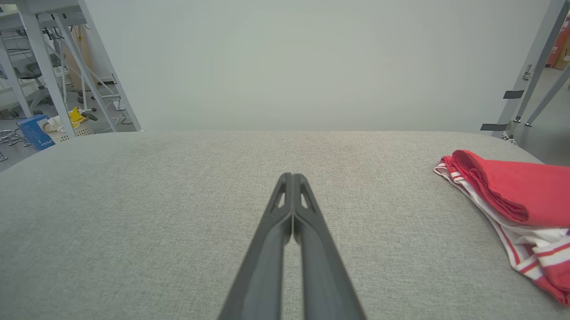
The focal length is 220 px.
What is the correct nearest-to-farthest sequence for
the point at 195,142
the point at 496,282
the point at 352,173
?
1. the point at 496,282
2. the point at 352,173
3. the point at 195,142

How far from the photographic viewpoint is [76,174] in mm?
374

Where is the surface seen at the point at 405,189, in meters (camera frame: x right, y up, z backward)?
(0.160, -0.040, -0.285)

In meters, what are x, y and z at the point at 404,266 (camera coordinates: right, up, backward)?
(0.113, -0.101, -0.201)

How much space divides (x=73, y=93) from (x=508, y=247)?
345.3 centimetres

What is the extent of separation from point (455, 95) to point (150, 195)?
729mm

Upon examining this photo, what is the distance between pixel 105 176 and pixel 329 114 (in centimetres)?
55.6

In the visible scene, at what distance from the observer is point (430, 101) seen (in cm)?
58.4

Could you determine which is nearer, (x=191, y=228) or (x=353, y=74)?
(x=191, y=228)

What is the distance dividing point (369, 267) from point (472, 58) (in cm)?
59.6

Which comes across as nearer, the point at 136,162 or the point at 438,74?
the point at 136,162

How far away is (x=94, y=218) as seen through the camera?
280 millimetres

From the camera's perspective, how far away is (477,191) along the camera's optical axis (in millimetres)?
248

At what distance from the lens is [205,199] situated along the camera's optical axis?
29.2 centimetres

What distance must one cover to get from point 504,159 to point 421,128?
1.003 ft

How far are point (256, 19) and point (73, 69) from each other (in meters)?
2.72

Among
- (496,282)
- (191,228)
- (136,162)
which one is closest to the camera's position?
(496,282)

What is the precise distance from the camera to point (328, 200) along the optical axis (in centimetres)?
27.5

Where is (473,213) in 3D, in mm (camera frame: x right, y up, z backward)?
(221, -63, -247)

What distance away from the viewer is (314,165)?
0.34 meters

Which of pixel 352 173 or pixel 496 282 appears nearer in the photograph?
pixel 496 282

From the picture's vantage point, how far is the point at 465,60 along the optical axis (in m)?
0.51

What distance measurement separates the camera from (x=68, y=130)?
110.3 centimetres
